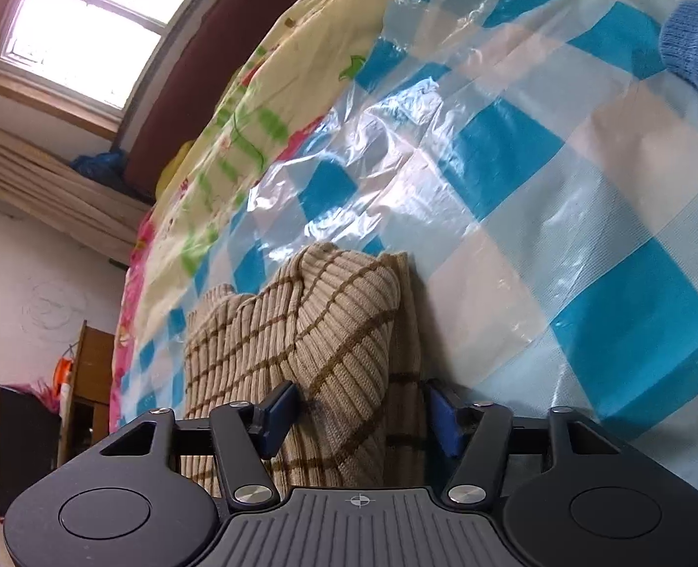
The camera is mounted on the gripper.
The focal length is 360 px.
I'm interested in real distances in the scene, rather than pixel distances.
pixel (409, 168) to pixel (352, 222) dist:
0.055 metres.
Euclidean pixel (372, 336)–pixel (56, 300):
2.489 metres.
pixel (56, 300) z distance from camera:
1.770 metres.
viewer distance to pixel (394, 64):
0.292 metres.
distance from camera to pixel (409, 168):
0.218 metres.
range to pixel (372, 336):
0.129 metres.
